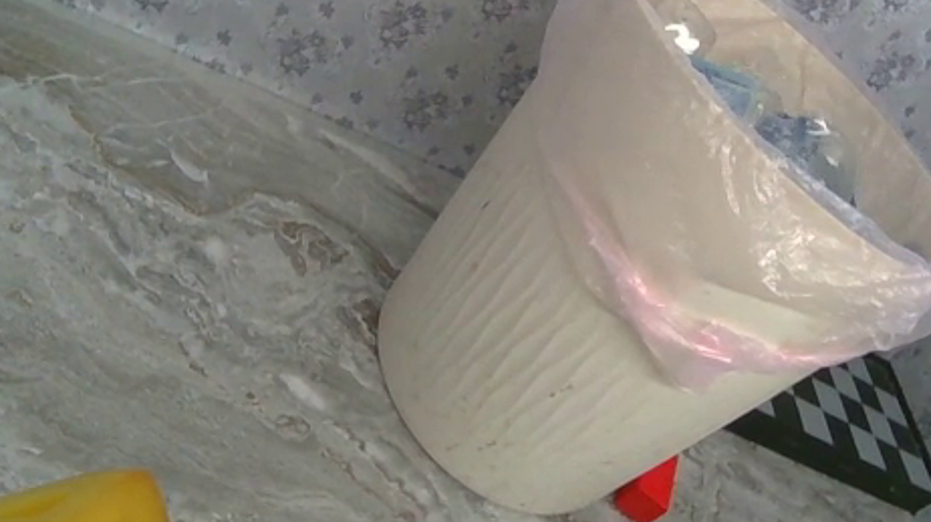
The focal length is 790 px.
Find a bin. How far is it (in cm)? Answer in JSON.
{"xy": [631, 273], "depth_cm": 37.3}
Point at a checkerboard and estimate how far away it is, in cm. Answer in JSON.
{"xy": [843, 420], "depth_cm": 78.3}
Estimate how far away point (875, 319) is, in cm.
36.8
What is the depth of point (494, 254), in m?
0.44
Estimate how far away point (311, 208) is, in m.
0.59
